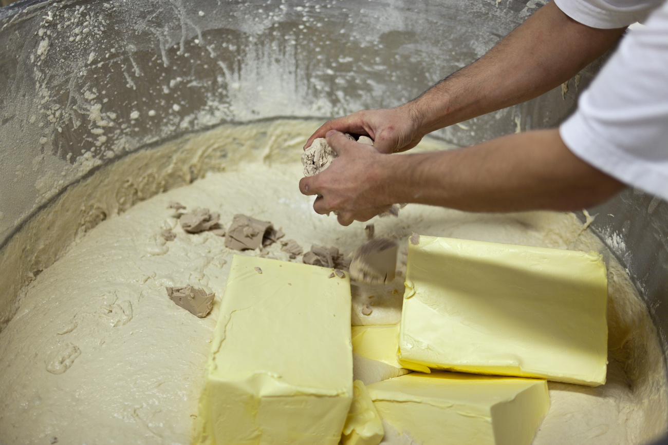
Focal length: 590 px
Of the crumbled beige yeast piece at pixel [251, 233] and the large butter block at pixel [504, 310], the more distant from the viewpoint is the crumbled beige yeast piece.
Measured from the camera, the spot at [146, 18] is 120.6 centimeters away.
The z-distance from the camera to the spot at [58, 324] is 100.5 centimeters.
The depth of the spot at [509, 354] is 94.6 centimeters.
